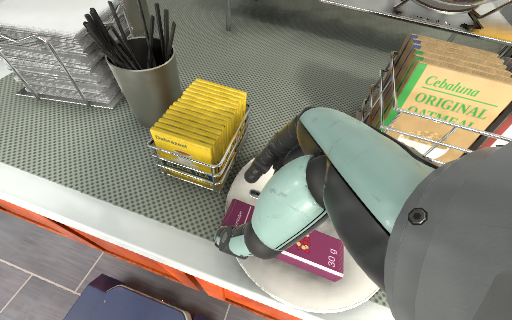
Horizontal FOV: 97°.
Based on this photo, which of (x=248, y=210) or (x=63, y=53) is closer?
(x=248, y=210)

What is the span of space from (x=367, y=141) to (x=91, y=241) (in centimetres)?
97.3

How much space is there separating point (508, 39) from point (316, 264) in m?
0.463

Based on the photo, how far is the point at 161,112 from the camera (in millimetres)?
282

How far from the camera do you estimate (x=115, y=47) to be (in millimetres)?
248

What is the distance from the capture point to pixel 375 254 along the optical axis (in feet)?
0.196

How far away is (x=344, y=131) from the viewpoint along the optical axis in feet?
0.297

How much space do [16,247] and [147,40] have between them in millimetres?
1324

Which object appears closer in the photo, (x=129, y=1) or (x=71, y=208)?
(x=71, y=208)

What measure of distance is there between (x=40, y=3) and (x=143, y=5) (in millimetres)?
175

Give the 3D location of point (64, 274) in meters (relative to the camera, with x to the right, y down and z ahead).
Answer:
(-0.826, 0.494, 0.972)

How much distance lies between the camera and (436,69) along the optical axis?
0.718ft

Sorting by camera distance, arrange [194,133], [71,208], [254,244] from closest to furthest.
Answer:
[254,244], [194,133], [71,208]

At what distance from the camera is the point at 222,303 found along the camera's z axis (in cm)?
96.3

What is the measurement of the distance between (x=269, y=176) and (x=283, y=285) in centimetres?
11.5

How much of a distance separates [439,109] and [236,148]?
0.220 m

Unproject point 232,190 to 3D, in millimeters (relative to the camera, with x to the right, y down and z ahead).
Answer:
(-26, 33, 245)

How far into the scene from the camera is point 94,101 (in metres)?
0.317

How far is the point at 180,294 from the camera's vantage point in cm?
96.8

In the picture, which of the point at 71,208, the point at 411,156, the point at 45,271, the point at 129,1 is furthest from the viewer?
the point at 45,271

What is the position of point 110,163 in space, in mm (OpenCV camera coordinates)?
(-172, 4, 266)

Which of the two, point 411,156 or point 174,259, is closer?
point 411,156

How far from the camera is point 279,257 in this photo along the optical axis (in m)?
0.200
